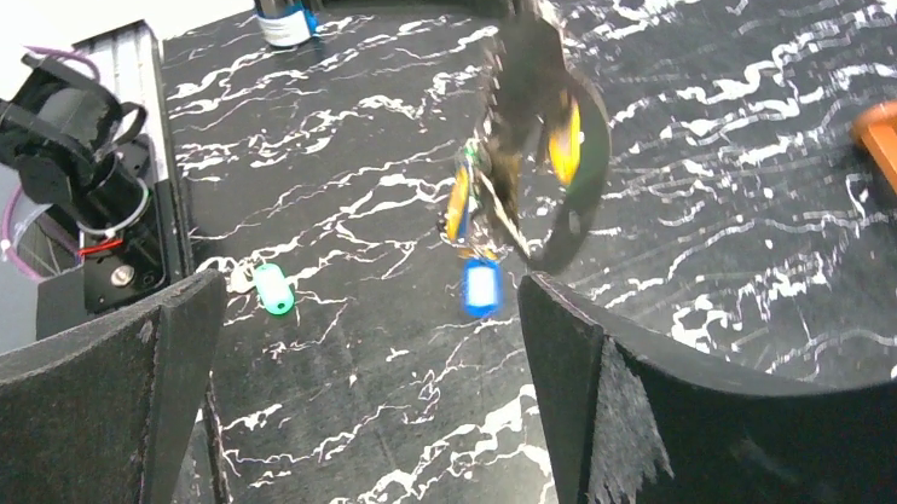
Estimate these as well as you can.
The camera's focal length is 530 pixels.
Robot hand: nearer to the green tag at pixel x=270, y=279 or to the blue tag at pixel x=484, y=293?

the blue tag

